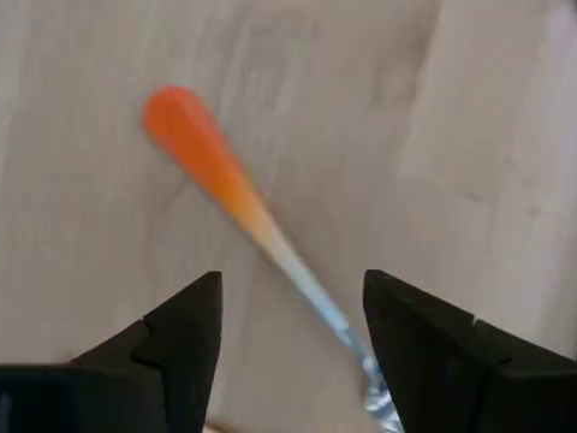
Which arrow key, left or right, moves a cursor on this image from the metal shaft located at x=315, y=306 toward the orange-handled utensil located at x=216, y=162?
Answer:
left
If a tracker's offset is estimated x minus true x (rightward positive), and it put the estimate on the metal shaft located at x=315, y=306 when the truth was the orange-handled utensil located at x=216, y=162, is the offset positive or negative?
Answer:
positive
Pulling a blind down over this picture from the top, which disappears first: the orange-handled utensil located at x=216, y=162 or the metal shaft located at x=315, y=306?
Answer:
the orange-handled utensil
